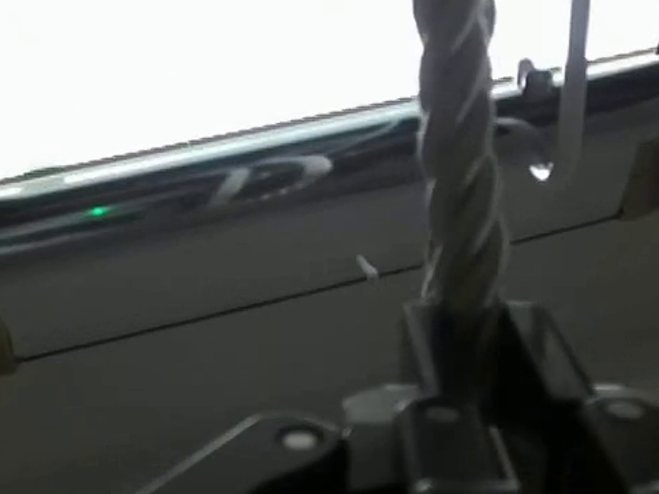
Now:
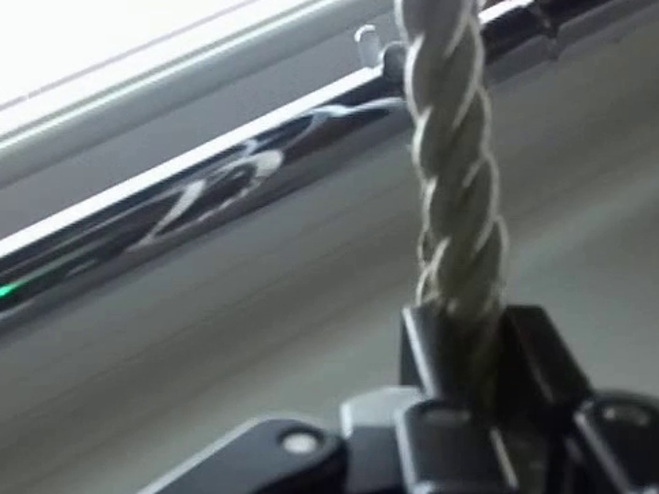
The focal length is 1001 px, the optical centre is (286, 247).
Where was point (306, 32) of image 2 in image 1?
hidden
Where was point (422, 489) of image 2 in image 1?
on the gripper
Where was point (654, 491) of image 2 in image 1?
on the gripper
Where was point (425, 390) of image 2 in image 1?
on the gripper
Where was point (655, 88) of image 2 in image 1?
out of view
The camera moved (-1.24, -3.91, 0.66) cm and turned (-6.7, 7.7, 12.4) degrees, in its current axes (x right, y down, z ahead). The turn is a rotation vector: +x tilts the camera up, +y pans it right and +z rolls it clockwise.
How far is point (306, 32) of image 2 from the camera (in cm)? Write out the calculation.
In image 1: hidden, so can't triangulate
Depth by eye ≈ 123.1 cm
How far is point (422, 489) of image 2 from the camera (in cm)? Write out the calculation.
In image 1: it moves with the camera, so can't triangulate
Depth by eye ≈ 10.3 cm
